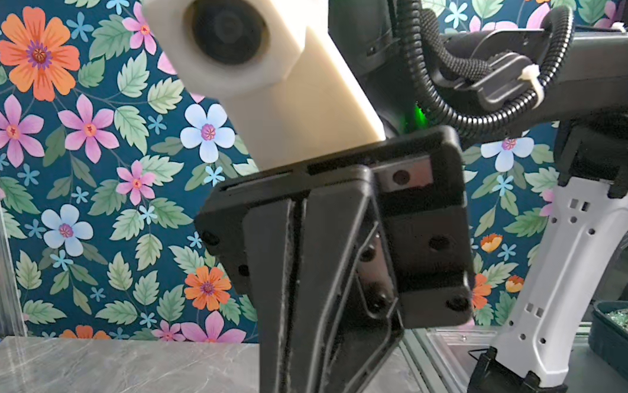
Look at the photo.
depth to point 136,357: 613 mm
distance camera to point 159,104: 639 mm
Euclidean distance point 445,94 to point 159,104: 527 mm
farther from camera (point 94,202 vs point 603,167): Point 94,202
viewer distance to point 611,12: 689 mm
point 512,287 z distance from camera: 792 mm
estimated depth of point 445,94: 229 mm
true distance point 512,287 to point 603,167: 464 mm
